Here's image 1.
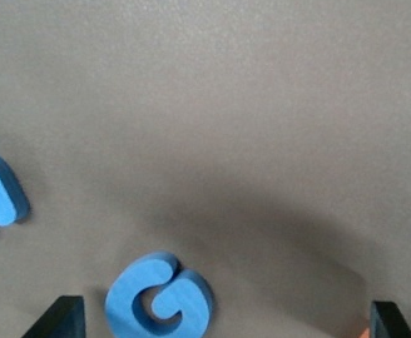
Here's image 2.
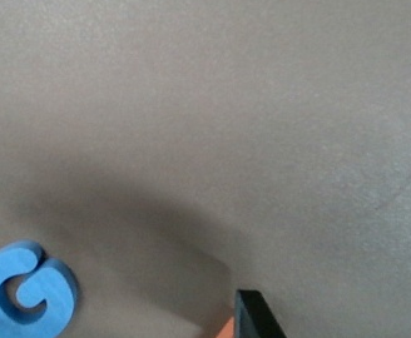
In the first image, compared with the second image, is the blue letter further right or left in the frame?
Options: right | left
right

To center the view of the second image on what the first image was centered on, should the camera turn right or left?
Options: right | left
left

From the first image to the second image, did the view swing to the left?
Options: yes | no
no

